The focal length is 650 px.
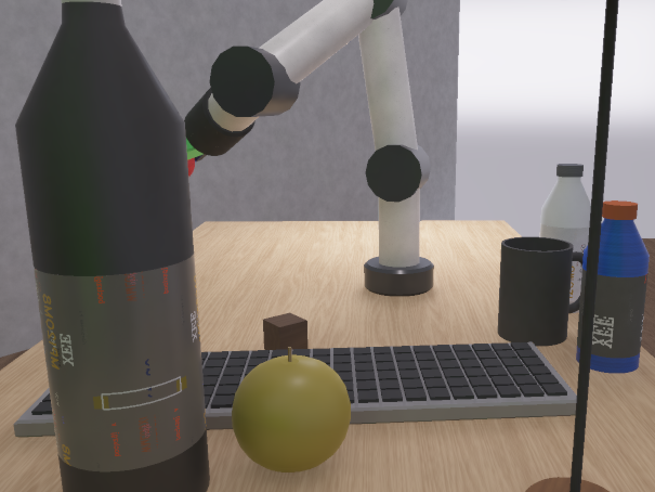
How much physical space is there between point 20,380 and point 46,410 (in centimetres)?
11.6

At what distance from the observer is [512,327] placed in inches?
25.86

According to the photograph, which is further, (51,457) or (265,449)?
(51,457)

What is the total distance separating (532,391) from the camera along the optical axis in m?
0.51

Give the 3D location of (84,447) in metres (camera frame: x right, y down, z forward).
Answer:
(-0.136, 0.114, 0.378)

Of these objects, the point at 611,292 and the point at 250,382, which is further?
the point at 611,292

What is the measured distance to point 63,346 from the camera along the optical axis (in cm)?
36.8

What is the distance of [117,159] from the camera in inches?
13.57

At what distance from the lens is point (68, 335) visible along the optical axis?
36.4 centimetres

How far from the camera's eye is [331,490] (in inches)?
16.49

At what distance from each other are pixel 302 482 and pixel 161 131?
240 mm

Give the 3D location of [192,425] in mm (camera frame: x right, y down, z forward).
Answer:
(-82, 109, 402)

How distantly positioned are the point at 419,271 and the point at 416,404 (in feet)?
1.11

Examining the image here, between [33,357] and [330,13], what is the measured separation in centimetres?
47.7

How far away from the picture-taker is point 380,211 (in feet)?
2.75

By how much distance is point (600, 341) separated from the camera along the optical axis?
1.891 ft

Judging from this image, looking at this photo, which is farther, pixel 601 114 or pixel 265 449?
pixel 265 449
